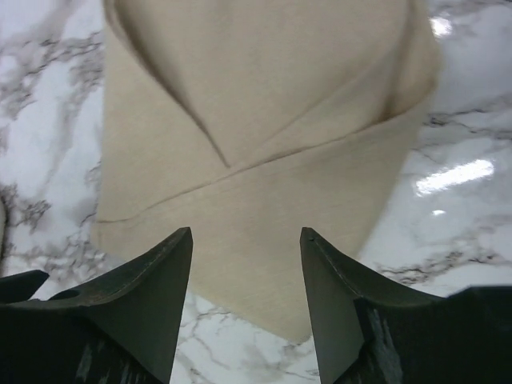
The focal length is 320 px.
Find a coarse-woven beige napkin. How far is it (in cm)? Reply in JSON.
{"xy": [264, 119], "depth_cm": 23.3}
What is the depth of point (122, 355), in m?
0.074
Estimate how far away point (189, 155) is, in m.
0.266
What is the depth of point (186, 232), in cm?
14.0
